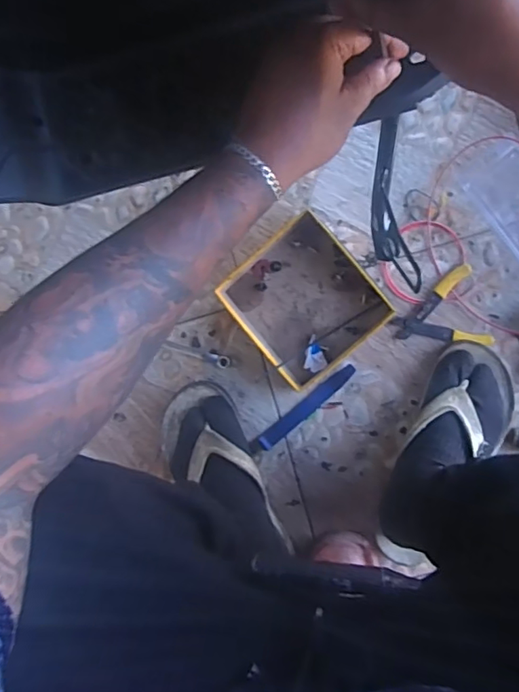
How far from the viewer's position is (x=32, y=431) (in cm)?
27.7

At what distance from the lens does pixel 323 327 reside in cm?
70.3

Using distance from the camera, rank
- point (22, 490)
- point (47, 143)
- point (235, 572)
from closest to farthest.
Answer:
1. point (22, 490)
2. point (235, 572)
3. point (47, 143)

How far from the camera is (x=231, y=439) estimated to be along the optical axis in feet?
2.34

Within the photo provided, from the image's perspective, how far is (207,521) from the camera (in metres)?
0.54

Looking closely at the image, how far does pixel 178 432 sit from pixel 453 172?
1.587 feet

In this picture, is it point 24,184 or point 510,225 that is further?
point 510,225

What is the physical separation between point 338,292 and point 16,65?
1.397 feet

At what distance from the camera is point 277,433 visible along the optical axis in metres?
0.73

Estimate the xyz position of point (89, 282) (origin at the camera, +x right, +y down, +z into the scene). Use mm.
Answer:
(-89, -34, 295)

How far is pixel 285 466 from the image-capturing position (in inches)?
28.71

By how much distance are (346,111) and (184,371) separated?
0.47m

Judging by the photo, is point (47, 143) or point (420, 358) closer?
point (47, 143)

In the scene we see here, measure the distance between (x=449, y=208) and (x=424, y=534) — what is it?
1.281 feet

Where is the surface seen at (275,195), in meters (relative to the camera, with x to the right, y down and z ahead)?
(0.010, -0.092, 0.326)

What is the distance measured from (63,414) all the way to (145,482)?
205 mm

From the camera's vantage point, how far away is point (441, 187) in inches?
25.94

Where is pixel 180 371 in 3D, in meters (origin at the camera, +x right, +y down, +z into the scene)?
(-0.103, 0.033, 0.744)

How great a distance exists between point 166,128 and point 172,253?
191 millimetres

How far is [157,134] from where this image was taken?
0.45 m

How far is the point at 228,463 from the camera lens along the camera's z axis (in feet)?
2.26

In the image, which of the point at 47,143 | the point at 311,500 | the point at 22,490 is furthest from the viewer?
the point at 311,500
